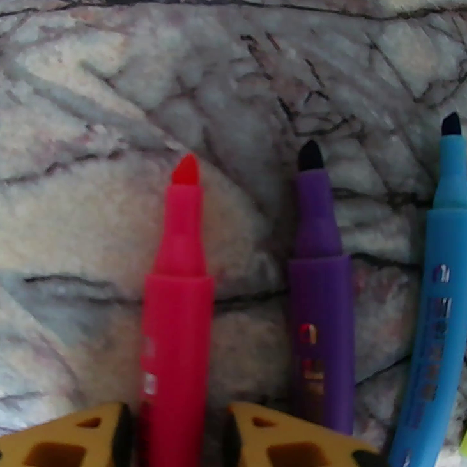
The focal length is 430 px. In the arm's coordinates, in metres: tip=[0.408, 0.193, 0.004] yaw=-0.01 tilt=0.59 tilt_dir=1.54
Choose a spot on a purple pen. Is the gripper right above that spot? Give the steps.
Purple pen: pixel (320, 278)
Spot straight below the gripper: (189, 387)
Error right in the picture: about 0.029 m
Error up in the picture: about 0.026 m
Picture right, in the arm's axes = (cos(yaw), sin(yaw)) = (cos(-0.01), sin(-0.01)) = (1.000, -0.010)
Picture up, in the arm's axes = (-sin(yaw), cos(yaw)) = (0.010, 1.000)
Move = error right * picture right + error up * picture up = 0.029 * (1.000, -0.010) + 0.026 * (0.010, 1.000) = (0.029, 0.026) m
Target = tip + move = (0.408, 0.193) + (0.029, 0.026) = (0.437, 0.219) m
Distance to move = sqrt(0.029^2 + 0.026^2) = 0.039 m
Lined up (within 0.02 m)? 0.039 >= 0.02, so no
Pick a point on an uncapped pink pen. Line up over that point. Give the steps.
Uncapped pink pen: pixel (179, 278)
Spot straight below the gripper: (189, 387)
Error right in the picture: about -0.002 m
Error up in the picture: about 0.028 m
Picture right, in the arm's axes = (cos(yaw), sin(yaw)) = (cos(-0.01), sin(-0.01)) = (1.000, -0.010)
Picture up, in the arm's axes = (-sin(yaw), cos(yaw)) = (0.010, 1.000)
Move = error right * picture right + error up * picture up = -0.002 * (1.000, -0.010) + 0.028 * (0.010, 1.000) = (-0.002, 0.028) m
Target = tip + move = (0.408, 0.193) + (-0.002, 0.028) = (0.406, 0.221) m
Distance to move = sqrt((-0.002)^2 + 0.028^2) = 0.028 m
Lined up already (within 0.02 m)? 0.028 >= 0.02, so no
